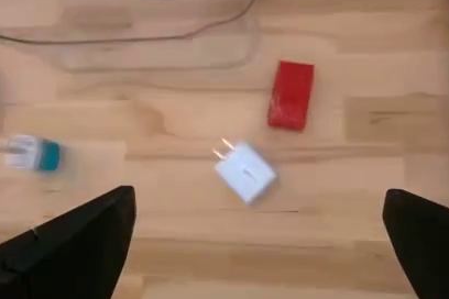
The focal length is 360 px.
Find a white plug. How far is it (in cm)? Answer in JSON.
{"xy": [244, 172], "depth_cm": 32.6}
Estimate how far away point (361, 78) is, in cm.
34.7
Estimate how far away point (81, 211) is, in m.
0.09
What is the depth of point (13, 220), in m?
0.38
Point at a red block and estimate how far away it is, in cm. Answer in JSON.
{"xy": [291, 95], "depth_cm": 34.1}
